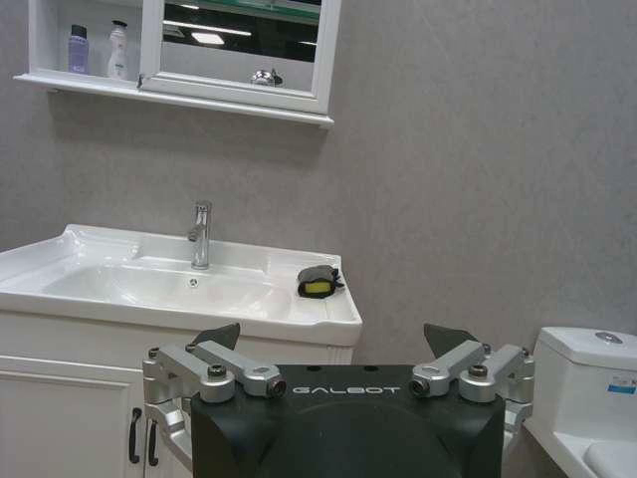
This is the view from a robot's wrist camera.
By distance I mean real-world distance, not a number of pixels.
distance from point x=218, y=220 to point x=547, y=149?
Around 82.6 centimetres.
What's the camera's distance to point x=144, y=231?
About 97.1 centimetres from the camera.
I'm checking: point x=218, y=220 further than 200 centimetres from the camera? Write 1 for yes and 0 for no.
0
